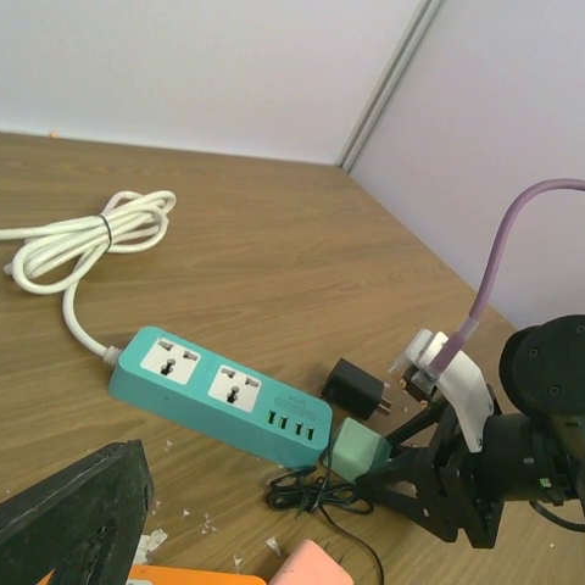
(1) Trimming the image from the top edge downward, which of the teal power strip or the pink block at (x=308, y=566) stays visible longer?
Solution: the pink block
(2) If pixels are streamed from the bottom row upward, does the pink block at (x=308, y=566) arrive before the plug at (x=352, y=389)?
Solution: yes
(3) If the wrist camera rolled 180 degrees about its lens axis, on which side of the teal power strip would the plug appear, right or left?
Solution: left
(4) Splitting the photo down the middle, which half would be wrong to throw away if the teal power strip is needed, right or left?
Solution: left
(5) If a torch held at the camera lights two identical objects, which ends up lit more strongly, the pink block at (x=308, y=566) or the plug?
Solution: the pink block
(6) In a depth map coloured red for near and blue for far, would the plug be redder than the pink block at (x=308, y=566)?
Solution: no
